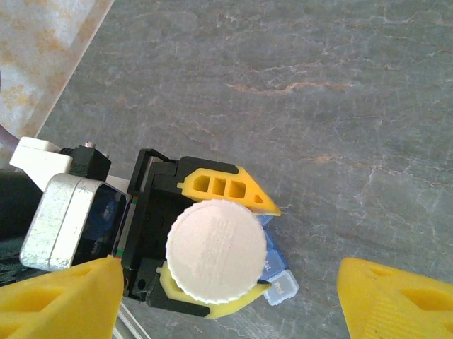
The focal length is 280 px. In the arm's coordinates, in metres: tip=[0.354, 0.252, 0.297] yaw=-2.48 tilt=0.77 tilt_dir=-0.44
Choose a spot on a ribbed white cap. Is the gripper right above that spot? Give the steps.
Ribbed white cap: at (216, 251)
Going straight down, the gripper lands at: (245, 265)
Error right in the image ≈ -0.011 m
Error up in the image ≈ 0.005 m
Image right, in the arm's axes = (cos(yaw), sin(yaw)) = (cos(-2.48), sin(-2.48)) = (-0.789, -0.614)
Image up, in the arm's axes = (-sin(yaw), cos(yaw)) = (0.614, -0.789)
Move = error right × image right + error up × image up = -0.011 × (-0.789, -0.614) + 0.005 × (0.614, -0.789) = (0.012, 0.003) m
Target = tip + move = (0.354, 0.252) + (0.012, 0.003) = (0.366, 0.255) m
Distance to move = √(0.012² + 0.003²) = 0.012 m
Lined up (within 0.02 m)? 0.012 < 0.02, so yes
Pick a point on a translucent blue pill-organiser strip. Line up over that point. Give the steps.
Translucent blue pill-organiser strip: at (282, 286)
Going straight down, the gripper lands at: (245, 265)
Error right in the image ≈ -0.045 m, after correcting for the viewing angle (in raw pixels, the point is right of the landing spot)
Error up in the image ≈ -0.055 m
Image right, in the arm's axes = (cos(yaw), sin(yaw)) = (cos(-2.48), sin(-2.48)) = (-0.789, -0.614)
Image up, in the arm's axes = (-sin(yaw), cos(yaw)) = (0.614, -0.789)
Move = error right × image right + error up × image up = -0.045 × (-0.789, -0.614) + (-0.055) × (0.614, -0.789) = (0.002, 0.071) m
Target = tip + move = (0.354, 0.252) + (0.002, 0.071) = (0.356, 0.323) m
Distance to move = √(0.002² + 0.071²) = 0.071 m
Lined up before the move (within 0.02 m)? 0.071 ≥ 0.02, so no
